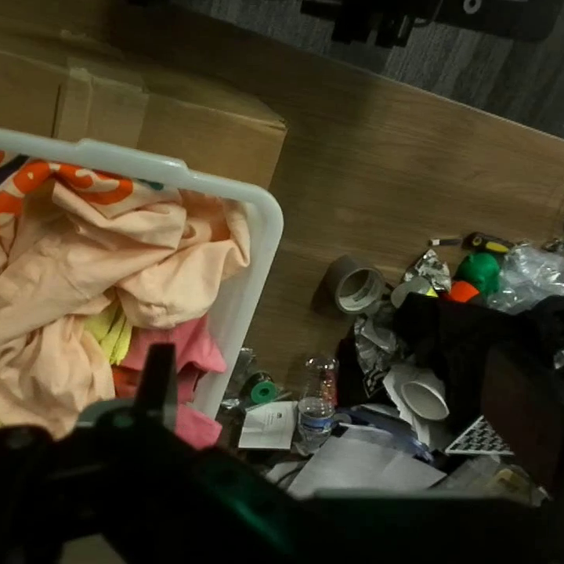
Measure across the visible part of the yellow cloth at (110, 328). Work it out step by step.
Real size ≈ 4.4 cm
Edge pixels: (100, 312), (126, 353)
Size in pixels = sqrt((126 - 100)^2 + (353 - 312)^2) = 49 px
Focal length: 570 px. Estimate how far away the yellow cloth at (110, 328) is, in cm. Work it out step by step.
Depth = focal length * real size / size in pixels = 570 * 4.4 / 49 = 51.2 cm
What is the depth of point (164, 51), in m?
0.73
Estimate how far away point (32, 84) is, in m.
0.47
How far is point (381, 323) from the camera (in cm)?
100.8
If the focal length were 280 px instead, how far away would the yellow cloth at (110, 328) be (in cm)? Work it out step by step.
Depth = focal length * real size / size in pixels = 280 * 4.4 / 49 = 25.1 cm
